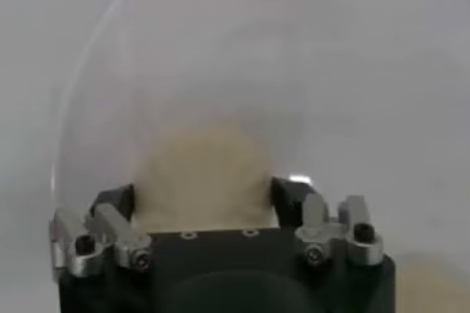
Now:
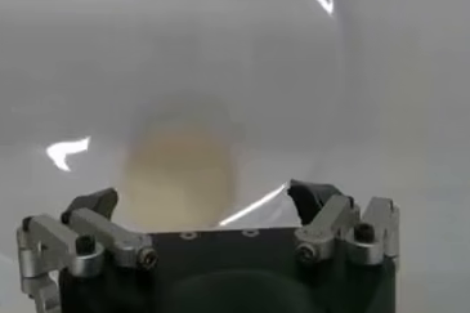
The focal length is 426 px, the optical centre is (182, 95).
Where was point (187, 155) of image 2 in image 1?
[417, 300]
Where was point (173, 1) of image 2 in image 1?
[387, 104]
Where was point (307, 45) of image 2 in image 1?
out of view
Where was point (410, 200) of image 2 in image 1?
out of view
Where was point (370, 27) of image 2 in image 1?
out of view
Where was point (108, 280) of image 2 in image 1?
on the gripper
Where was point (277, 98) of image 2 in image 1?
out of view
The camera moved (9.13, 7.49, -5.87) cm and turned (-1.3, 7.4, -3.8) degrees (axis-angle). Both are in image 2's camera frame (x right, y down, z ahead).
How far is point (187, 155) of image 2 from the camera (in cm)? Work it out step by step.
In image 1: (417, 300)
Lens distortion: small
Corrected for the turn = (417, 300) rotated by (1.3, -7.4, 3.8) degrees = (335, 289)
Parallax in x = 335 − 187 = 148 px
Pixels from centre = 335 − 182 = 153 px
Depth = (focal length × move right − pixels from centre × move ahead) / parallax = (426 × 9.13 − 153 × (-5.87)) / 148 = (3889.38 − (-898.11)) / 148 = 4787.49 / 148 = 32.3 cm
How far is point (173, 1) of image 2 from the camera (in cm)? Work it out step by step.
In image 1: (387, 104)
Lens distortion: small
Corrected for the turn = (387, 104) rotated by (1.3, -7.4, 3.8) degrees = (322, 105)
Parallax in x = 322 − 173 = 149 px
Pixels from centre = 322 − 182 = 140 px
Depth = (focal length × move right − pixels from centre × move ahead) / parallax = (426 × 9.13 − 140 × (-5.87)) / 149 = (3889.38 − (-821.8)) / 149 = 4711.18 / 149 = 31.6 cm
